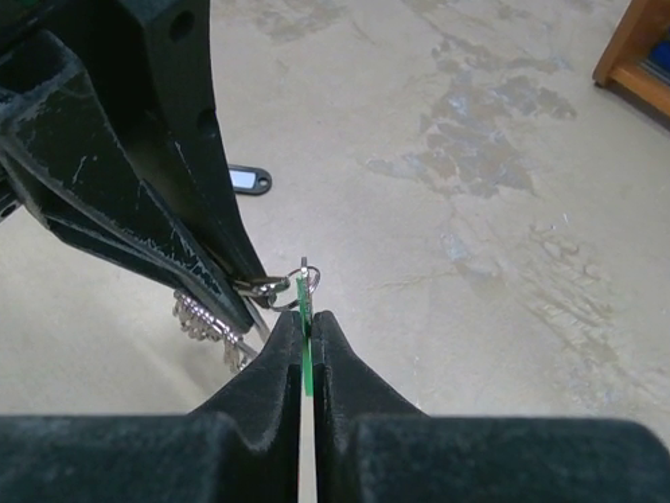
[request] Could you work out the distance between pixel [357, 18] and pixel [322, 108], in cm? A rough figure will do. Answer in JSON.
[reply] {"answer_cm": 12}
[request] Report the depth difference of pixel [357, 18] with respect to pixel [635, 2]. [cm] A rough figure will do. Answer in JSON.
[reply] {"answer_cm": 10}
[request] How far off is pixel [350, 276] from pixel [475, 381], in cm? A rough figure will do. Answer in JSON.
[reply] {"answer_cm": 10}
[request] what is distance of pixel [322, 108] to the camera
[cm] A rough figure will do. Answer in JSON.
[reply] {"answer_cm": 41}
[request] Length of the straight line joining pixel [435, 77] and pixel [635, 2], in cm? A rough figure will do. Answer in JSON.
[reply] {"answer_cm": 14}
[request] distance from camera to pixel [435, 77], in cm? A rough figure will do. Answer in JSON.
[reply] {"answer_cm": 43}
